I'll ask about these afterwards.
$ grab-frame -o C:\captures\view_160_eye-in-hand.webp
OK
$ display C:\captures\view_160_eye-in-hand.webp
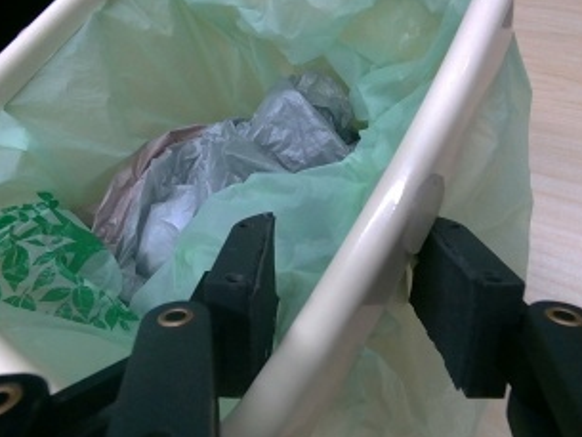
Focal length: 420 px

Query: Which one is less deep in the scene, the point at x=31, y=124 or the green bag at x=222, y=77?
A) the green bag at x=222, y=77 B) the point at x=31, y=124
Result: B)
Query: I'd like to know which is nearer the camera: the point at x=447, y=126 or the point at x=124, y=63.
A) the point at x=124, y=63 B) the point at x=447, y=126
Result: B)
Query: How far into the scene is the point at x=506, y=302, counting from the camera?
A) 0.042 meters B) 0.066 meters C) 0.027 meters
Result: B)
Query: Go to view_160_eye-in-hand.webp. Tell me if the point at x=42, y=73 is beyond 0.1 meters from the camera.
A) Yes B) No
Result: A)
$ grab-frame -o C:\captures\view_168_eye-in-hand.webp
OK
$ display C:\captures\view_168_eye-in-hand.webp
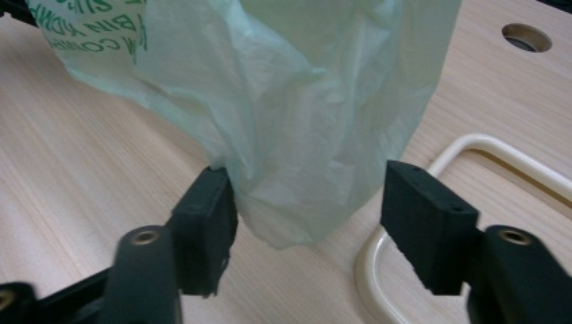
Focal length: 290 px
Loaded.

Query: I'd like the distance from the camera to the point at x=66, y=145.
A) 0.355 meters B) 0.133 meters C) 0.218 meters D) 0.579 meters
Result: C)
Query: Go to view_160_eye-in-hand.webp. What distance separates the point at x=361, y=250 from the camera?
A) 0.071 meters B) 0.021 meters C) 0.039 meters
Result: A)
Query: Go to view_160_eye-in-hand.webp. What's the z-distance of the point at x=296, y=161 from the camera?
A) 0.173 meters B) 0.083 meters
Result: A)
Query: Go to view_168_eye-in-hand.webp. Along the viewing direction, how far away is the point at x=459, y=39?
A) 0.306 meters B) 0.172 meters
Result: A)
